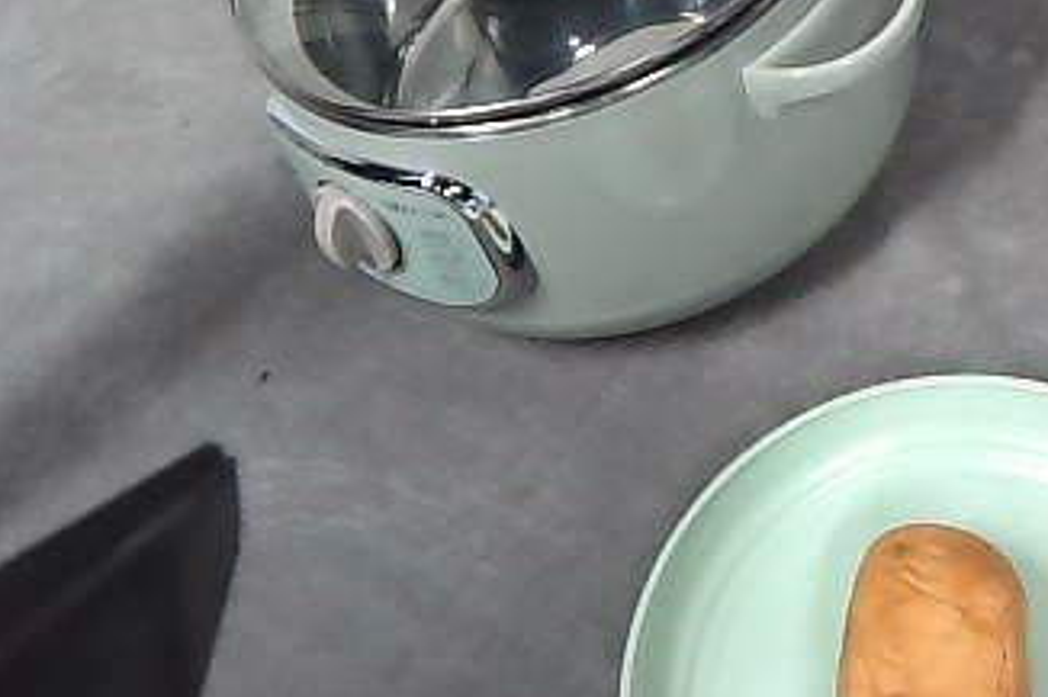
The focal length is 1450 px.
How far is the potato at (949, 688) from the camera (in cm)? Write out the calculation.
Actual size ≈ 5.1 cm
Edges: (837, 688), (1030, 688)
Apparent size = 1030 − 837 = 193 px
Depth = focal length × actual size / apparent size = 1450 × 5.1 / 193 = 38.3 cm
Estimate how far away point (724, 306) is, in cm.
55.7
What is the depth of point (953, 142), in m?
0.582
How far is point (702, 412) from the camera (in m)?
0.529
